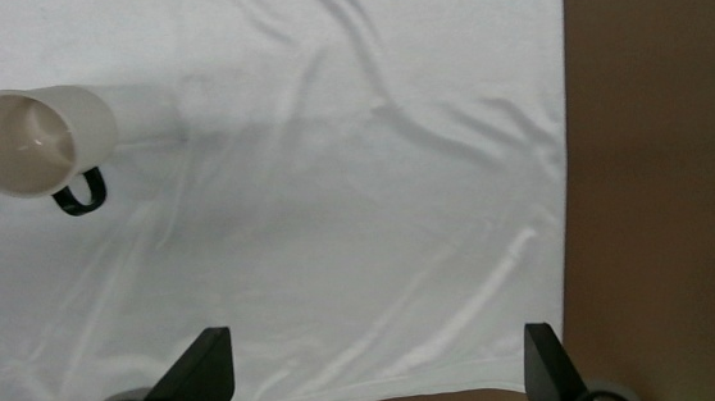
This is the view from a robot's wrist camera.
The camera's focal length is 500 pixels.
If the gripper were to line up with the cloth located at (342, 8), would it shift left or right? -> Left.
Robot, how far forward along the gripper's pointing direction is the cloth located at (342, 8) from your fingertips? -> Around 0.365 meters.
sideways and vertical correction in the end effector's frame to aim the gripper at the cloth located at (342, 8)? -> Left 0.058 meters, then up 0.166 meters.
